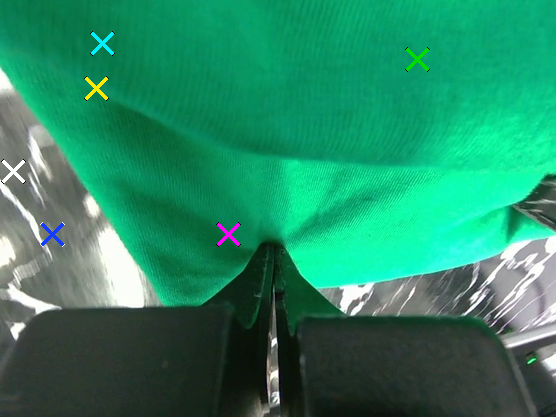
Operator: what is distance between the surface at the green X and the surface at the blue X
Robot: 13.7 centimeters
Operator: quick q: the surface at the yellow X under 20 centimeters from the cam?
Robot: yep
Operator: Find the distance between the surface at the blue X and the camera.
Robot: 12.2 centimeters
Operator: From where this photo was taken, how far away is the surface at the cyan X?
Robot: 8.5 centimeters
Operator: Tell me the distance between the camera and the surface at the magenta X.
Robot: 13.6 centimeters
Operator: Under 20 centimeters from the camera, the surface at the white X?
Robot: yep
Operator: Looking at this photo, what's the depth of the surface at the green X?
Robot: 10.2 centimeters
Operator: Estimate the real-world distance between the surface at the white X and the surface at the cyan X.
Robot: 5.1 centimeters
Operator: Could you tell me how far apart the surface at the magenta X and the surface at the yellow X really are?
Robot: 6.9 centimeters
